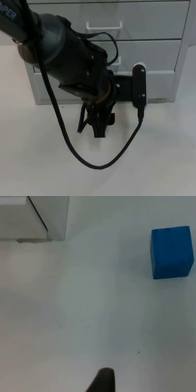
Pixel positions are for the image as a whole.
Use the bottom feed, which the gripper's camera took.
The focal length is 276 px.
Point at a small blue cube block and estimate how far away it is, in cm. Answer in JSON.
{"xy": [172, 251], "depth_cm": 34.8}
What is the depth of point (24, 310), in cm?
38.8
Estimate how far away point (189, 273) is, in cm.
39.2
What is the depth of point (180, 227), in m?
0.359
